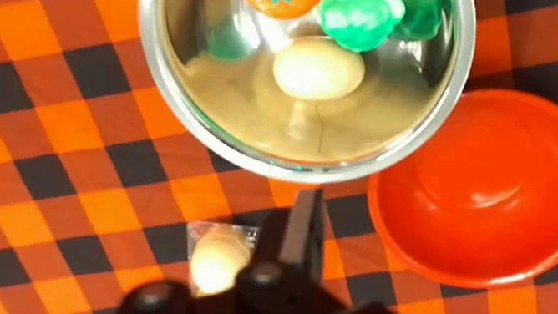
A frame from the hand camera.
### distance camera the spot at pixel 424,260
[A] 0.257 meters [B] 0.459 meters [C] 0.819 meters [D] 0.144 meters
[B] 0.459 meters

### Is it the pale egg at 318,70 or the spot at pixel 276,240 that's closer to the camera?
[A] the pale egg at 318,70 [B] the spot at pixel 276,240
[B] the spot at pixel 276,240

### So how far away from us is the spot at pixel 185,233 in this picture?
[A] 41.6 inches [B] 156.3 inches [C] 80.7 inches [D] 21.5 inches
[D] 21.5 inches

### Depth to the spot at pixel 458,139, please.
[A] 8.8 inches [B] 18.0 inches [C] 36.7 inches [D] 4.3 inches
[B] 18.0 inches

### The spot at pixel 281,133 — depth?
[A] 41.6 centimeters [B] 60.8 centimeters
[A] 41.6 centimeters

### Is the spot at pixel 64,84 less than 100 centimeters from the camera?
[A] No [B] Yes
[B] Yes

